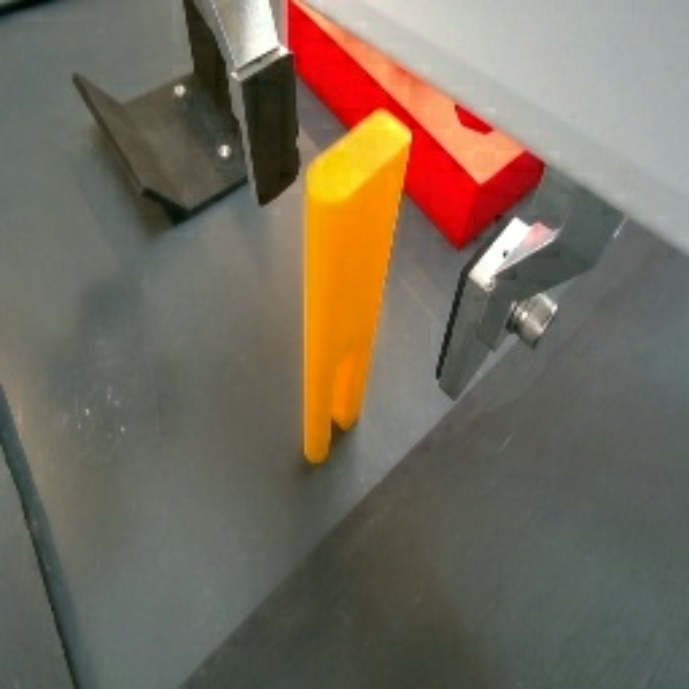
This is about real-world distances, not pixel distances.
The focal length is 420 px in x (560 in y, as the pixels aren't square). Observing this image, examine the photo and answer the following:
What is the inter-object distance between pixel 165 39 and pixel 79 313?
25.4 centimetres

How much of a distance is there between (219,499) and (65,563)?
0.079m

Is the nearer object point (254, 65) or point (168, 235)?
point (254, 65)

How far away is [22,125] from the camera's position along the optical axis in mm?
348

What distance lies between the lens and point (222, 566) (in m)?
0.218

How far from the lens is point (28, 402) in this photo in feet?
0.811

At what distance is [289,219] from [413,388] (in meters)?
0.138

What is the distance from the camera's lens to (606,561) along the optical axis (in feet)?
0.447

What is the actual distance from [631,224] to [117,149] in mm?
395

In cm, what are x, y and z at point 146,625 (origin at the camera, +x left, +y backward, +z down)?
(9.3, -20.4, 10.4)

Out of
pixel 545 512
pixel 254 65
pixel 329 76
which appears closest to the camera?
pixel 254 65

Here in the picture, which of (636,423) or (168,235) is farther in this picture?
(168,235)

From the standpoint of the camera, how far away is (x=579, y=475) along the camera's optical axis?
6.65 inches

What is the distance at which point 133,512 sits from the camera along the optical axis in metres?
0.226

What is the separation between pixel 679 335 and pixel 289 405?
20.7 centimetres

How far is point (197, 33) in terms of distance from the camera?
345 mm

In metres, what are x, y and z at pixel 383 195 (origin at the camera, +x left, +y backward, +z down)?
(-0.015, -0.137, -0.036)

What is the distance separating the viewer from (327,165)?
12.5 centimetres

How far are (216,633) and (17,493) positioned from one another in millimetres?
117

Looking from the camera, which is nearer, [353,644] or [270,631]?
[353,644]

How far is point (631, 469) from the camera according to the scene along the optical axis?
0.520 feet

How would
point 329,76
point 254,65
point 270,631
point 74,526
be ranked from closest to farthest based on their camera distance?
point 254,65 → point 270,631 → point 74,526 → point 329,76

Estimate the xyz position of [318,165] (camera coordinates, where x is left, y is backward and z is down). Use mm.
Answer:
(5, -126, -40)
